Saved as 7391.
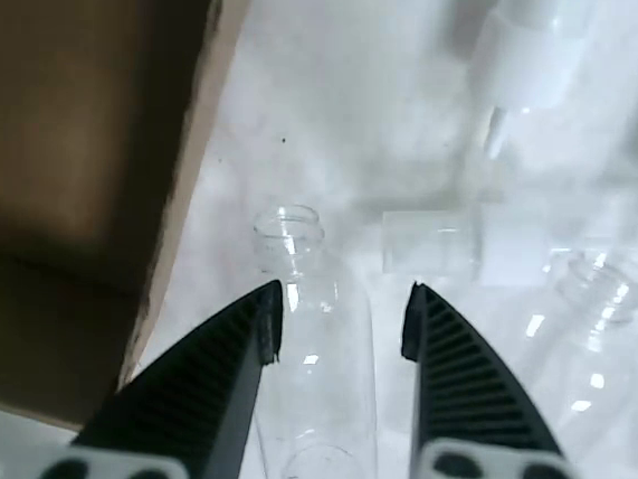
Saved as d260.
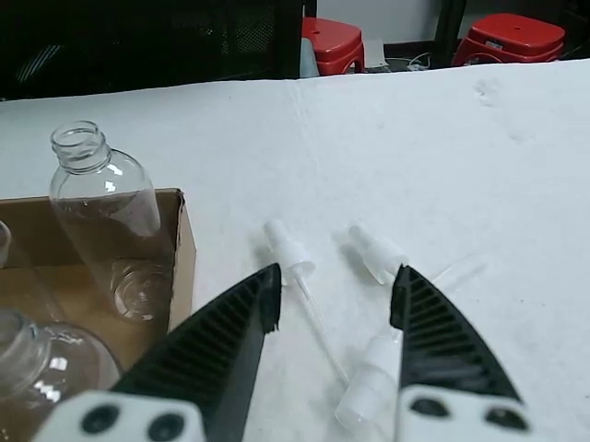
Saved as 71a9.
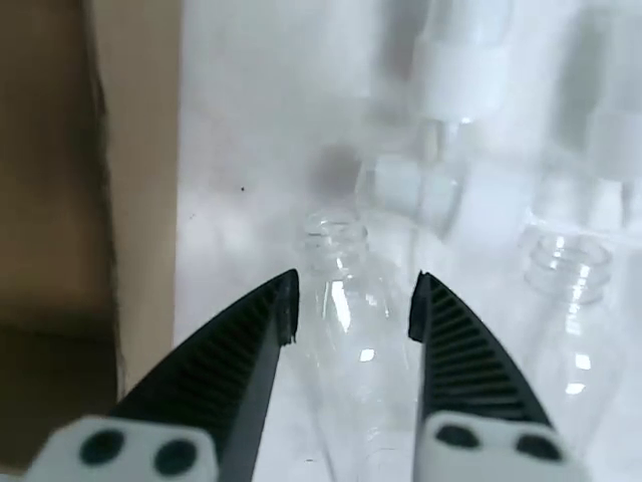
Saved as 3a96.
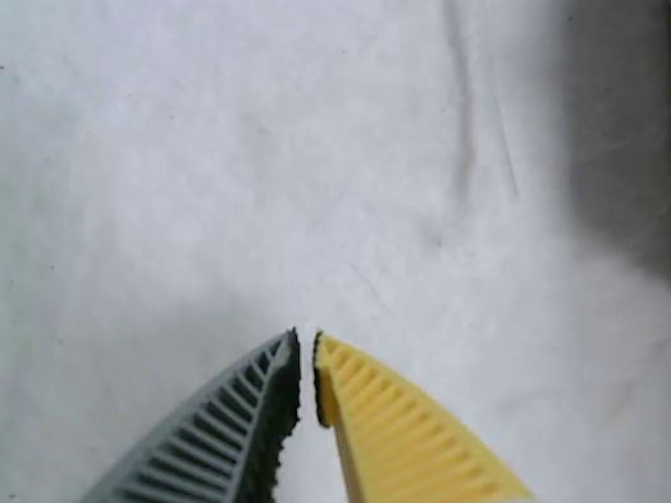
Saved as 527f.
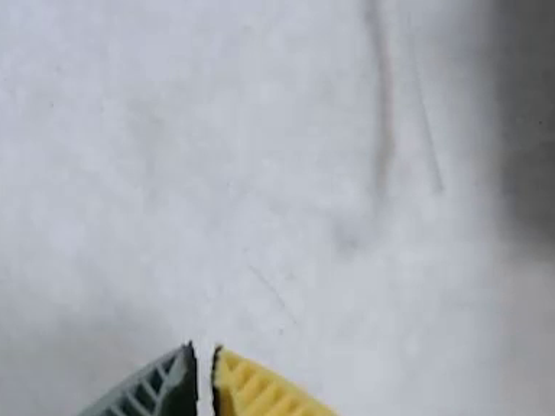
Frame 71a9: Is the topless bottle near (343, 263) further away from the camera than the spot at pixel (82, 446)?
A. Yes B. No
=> A
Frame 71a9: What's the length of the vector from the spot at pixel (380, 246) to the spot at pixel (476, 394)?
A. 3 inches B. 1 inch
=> A
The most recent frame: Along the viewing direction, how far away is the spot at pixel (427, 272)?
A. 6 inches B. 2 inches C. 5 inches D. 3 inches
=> A
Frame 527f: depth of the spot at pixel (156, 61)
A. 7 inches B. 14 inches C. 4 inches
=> A
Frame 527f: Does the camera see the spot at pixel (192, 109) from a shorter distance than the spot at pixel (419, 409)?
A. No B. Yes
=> A
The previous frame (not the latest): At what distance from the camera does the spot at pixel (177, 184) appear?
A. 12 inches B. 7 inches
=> B
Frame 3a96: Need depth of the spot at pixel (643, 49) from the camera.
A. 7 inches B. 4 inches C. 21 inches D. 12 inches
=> A
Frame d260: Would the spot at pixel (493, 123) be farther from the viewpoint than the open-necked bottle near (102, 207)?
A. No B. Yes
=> B
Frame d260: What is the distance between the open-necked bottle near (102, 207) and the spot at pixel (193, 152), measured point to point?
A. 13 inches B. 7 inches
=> B
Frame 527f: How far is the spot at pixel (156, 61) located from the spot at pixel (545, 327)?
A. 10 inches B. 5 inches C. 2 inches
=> B
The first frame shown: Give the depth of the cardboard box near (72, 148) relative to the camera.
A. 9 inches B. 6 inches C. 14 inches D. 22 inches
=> B
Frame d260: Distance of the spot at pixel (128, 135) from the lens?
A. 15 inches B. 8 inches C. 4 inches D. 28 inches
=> A
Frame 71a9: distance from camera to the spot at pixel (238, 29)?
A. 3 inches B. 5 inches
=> B
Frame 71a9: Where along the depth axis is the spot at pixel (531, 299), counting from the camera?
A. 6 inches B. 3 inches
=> A
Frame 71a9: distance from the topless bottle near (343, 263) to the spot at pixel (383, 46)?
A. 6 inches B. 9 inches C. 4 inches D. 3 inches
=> D
